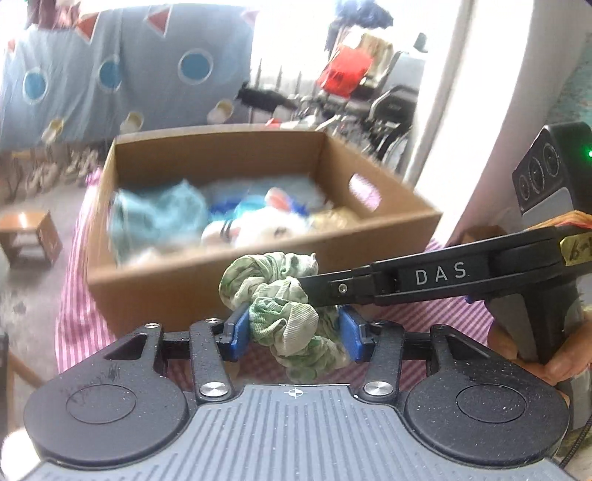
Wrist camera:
[request] i need the depth for the spot at pixel (479, 134)
I need it in centimeters.
[reply] 81.5
[request] From where this photo was taken, how far away is the spot at pixel (347, 295) in centimeters?
[reply] 11.7
[request] is the spot at pixel (189, 136) nearer to camera compared to the spot at pixel (247, 27)
Reply YES or NO.
[reply] YES
[request] Which has the larger distance to the camera, the spot at pixel (181, 380) or the spot at pixel (412, 37)?
[reply] spot at pixel (412, 37)
[request] Can you tell how far the spot at pixel (90, 141) is from the camera in centimeters?
[reply] 126.3
[request] Distance of the spot at pixel (181, 380) relative to the spot at pixel (479, 134) in centimeters?
[reply] 111.6
[request] how far the spot at pixel (90, 141) from the spot at pixel (247, 27)
I need it in centimeters.
[reply] 117.8
